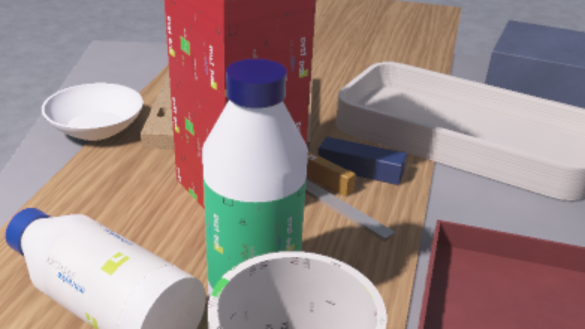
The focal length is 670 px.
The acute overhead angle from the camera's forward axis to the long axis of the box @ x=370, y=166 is 71°.
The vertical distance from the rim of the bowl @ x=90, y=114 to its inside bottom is 19 mm.
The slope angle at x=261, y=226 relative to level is 90°.
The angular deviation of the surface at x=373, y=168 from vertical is 1°.
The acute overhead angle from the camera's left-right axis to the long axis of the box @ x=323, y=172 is 42°.
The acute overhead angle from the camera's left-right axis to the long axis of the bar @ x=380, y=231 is 46°.
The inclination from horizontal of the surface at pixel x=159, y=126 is 1°.
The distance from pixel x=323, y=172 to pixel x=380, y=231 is 72 mm.
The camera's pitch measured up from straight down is 58°.
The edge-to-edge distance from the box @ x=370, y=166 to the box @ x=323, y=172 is 7 mm.
